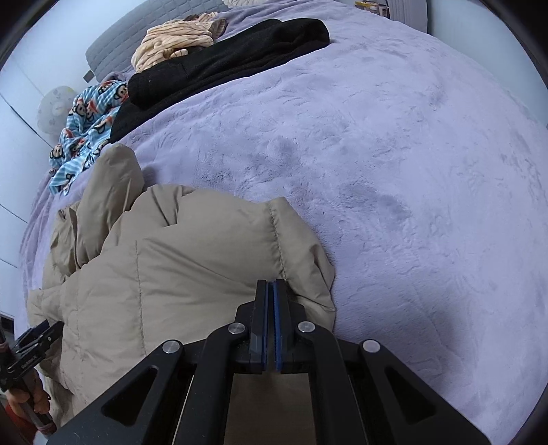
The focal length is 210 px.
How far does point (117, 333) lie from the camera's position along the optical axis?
101mm

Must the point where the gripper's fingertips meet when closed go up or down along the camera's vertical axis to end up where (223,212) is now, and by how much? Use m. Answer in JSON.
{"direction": "up", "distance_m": 0.050}

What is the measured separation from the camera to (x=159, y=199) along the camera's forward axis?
16.4 centimetres

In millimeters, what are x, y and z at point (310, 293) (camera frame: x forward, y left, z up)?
(107, -22, -31)

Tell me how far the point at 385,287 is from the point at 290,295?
0.181 feet

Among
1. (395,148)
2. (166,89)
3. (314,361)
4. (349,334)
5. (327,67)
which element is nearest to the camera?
(314,361)

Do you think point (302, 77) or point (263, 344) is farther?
point (302, 77)

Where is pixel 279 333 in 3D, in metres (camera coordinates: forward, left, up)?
(0.076, -0.005, -0.038)

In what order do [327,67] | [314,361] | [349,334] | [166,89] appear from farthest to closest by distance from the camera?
1. [166,89]
2. [327,67]
3. [349,334]
4. [314,361]

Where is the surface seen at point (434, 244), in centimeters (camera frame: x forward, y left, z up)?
(10.3, -10.5, -0.6)

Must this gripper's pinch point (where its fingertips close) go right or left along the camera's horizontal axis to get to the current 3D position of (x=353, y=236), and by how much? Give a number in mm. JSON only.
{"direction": "right", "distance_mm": 52}

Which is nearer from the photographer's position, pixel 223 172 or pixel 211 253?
pixel 211 253

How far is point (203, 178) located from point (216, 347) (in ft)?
0.534

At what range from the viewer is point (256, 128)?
19.9cm

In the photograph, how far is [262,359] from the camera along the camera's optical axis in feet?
0.212

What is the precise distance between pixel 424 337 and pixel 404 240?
0.061 m

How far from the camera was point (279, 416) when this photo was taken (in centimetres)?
8.4

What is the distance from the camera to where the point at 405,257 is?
0.107m

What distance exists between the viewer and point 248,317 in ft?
0.289

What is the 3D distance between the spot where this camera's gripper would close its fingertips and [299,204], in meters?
0.063

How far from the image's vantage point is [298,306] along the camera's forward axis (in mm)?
94

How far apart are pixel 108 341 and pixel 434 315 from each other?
0.672 feet

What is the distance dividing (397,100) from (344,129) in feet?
0.279

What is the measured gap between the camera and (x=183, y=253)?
11.9cm

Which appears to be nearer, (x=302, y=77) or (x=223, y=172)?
(x=223, y=172)

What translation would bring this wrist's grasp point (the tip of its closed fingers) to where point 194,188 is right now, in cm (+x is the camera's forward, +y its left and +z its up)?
(4.3, 6.4, 7.6)

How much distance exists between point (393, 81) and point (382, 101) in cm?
6.2
